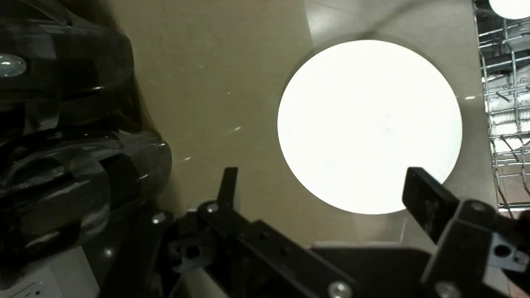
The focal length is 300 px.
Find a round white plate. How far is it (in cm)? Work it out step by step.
Position in the image: (370, 118)
Opposite edges: (295, 175), (442, 75)
Apparent size = √((442 - 295)² + (175 - 75)²) = 178 px
Physical size ≈ 21.1 cm
Distance from the camera = focal length · physical size / apparent size = 300 · 21.1 / 178 = 35.6 cm
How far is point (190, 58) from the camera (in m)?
0.452
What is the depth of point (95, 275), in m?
0.580
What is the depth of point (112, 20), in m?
0.504
